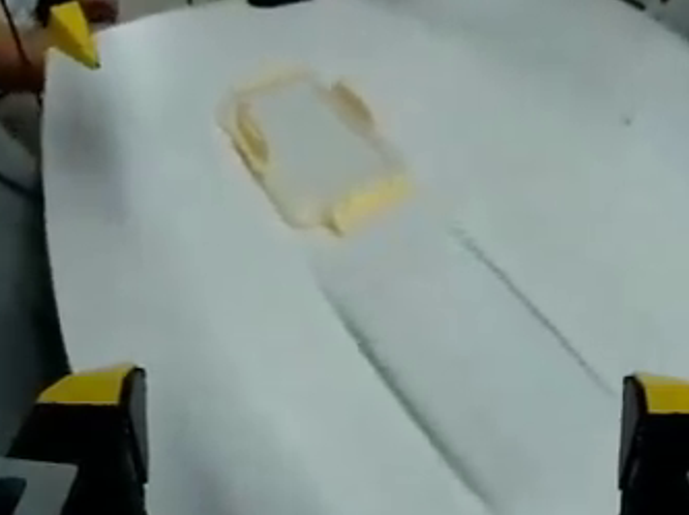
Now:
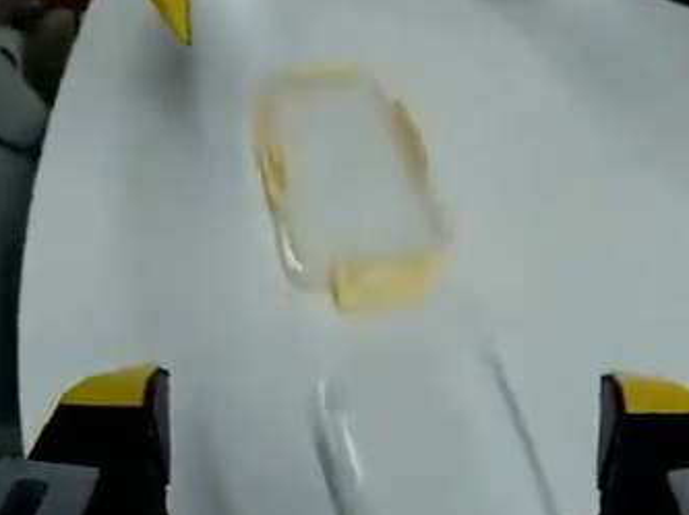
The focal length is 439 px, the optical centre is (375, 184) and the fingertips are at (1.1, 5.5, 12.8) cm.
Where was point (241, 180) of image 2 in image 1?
[226, 165]
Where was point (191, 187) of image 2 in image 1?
[185, 179]
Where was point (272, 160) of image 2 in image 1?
[252, 144]
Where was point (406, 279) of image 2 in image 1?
[380, 200]
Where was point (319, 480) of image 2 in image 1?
[358, 355]
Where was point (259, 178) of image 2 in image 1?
[240, 160]
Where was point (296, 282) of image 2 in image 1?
[295, 224]
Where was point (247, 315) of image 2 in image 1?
[262, 256]
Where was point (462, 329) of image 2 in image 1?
[438, 224]
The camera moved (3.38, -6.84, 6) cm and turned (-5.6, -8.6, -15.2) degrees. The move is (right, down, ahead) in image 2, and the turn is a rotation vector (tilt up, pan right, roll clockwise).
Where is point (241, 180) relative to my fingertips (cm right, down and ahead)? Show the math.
Match in image 1: (226, 165)
Lens distortion: small
Corrected for the turn = (226, 165) rotated by (5.6, 8.6, 15.2) degrees = (310, 95)
Parallax in y = 95 - 180 = -85 px
Pixels from centre = 95 - 184 = -89 px
Depth = (focal length × move down - pixels from centre × move ahead) / parallax = (439 × (-6.84) - (-89) × 6) / (-85) = (-3002.76 - (-534)) / (-85) = -2468.76 / (-85) = 29.0 cm
Right of the camera ≈ -9.2 cm
Down from the camera ≈ -0.2 cm
Offset = (right, down, depth) - fingertips = (-9.2, -0.2, 29.0) - (1.1, 5.5, 12.8) = (-10.3, -5.7, 16.2) cm
Is that point where the fingertips would close? no
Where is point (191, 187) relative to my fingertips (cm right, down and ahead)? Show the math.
Match in image 1: (185, 179)
Lens distortion: small
Corrected for the turn = (185, 179) rotated by (5.6, 8.6, 15.2) degrees = (270, 98)
Parallax in y = 98 - 187 = -89 px
Pixels from centre = 98 - 184 = -86 px
Depth = (focal length × move down - pixels from centre × move ahead) / parallax = (439 × (-6.84) - (-86) × 6) / (-89) = (-3002.76 - (-516)) / (-89) = -2486.76 / (-89) = 27.9 cm
Right of the camera ≈ -12.5 cm
Down from the camera ≈ 0.2 cm
Offset = (right, down, depth) - fingertips = (-12.5, 0.2, 27.9) - (1.1, 5.5, 12.8) = (-13.6, -5.3, 15.1) cm
Is that point where the fingertips would close? no
